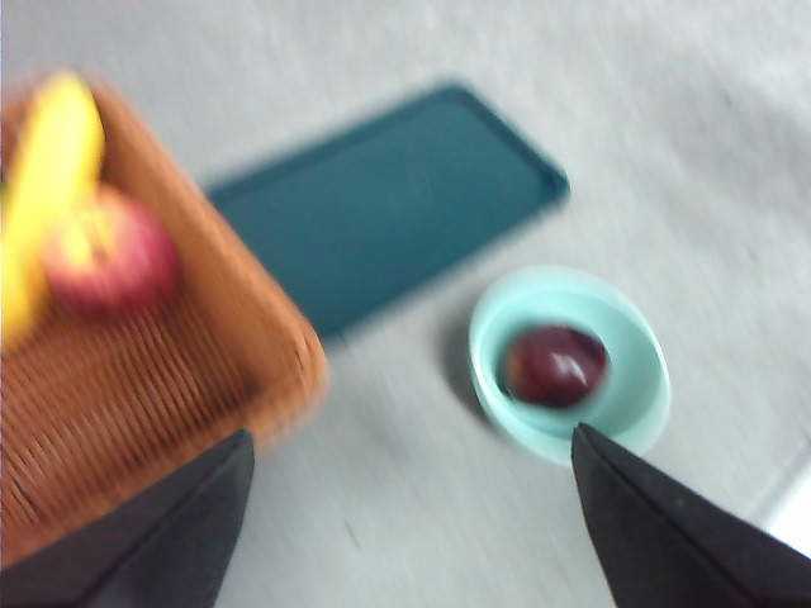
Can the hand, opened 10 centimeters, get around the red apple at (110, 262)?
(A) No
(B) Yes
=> (B) Yes
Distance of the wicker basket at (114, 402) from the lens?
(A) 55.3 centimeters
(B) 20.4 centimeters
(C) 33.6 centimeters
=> (C) 33.6 centimeters
